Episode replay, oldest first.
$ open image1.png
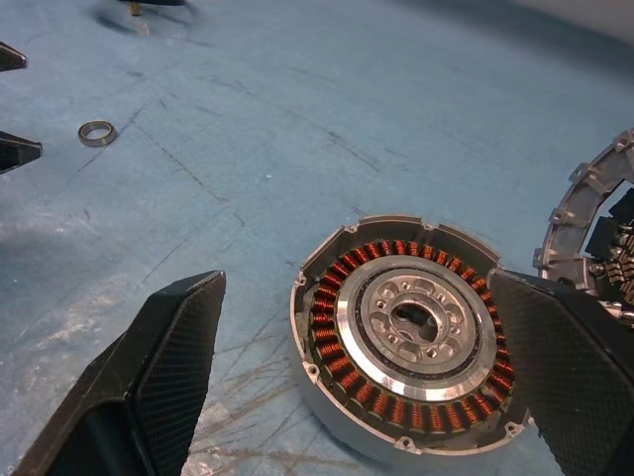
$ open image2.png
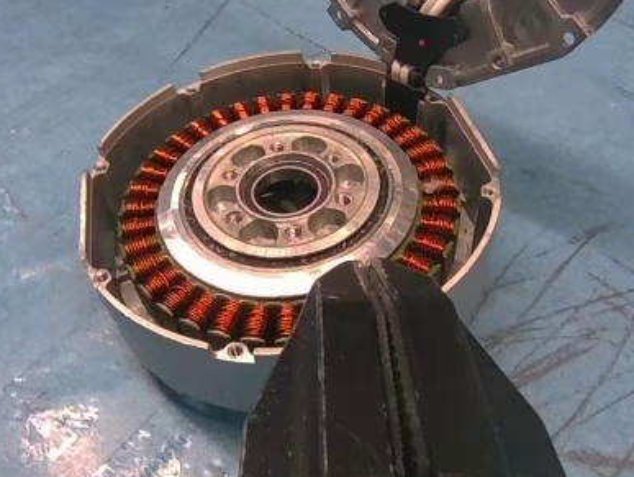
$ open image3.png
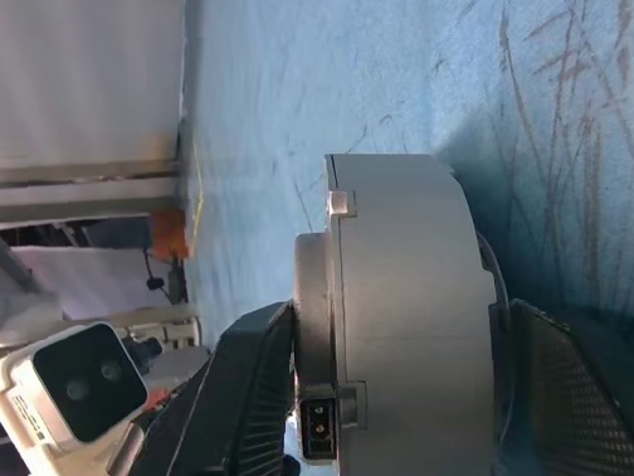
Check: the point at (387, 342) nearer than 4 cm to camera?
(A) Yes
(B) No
B
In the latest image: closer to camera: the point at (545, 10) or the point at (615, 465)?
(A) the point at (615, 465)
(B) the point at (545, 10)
A
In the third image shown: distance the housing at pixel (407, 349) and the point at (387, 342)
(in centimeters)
0.4 cm
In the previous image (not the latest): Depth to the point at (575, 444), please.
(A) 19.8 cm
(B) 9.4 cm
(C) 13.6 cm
C
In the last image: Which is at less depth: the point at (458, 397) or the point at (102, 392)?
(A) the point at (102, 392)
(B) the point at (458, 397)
B
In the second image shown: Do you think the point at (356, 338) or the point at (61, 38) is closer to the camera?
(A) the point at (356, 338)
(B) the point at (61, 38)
A
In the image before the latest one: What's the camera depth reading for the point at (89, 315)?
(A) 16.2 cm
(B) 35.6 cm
A
